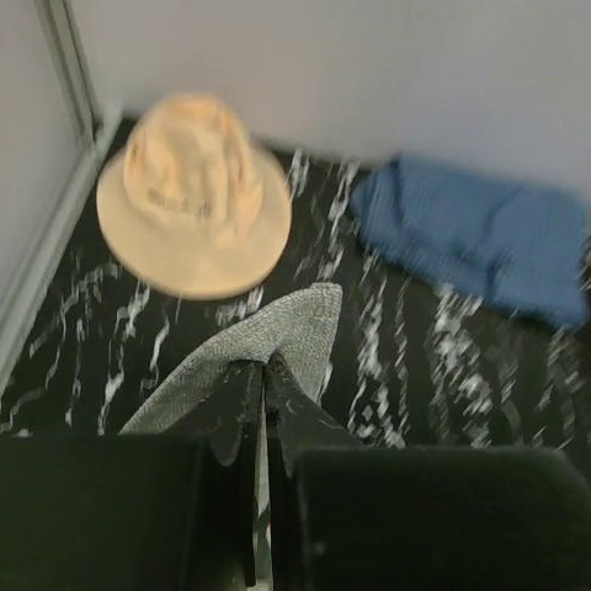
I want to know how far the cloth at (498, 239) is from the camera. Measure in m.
0.63

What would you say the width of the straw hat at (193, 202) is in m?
0.23

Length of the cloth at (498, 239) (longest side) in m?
0.32

